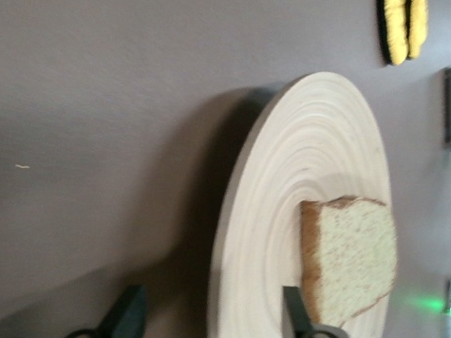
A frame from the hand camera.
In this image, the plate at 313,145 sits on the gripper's right.
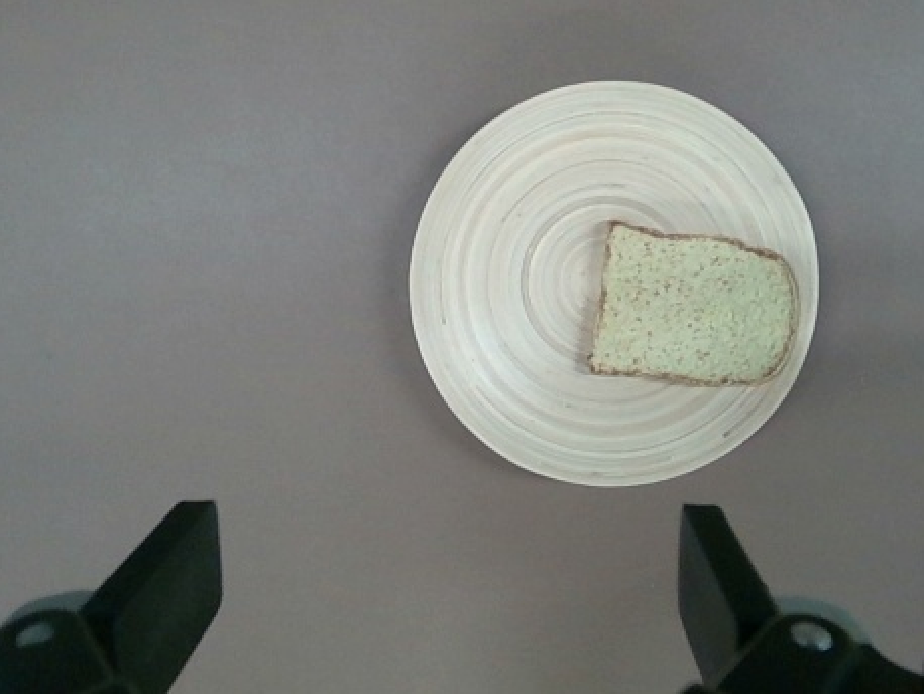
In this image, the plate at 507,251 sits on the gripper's right.
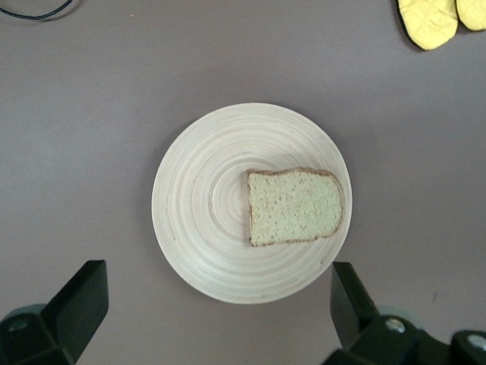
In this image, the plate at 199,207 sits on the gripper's left.
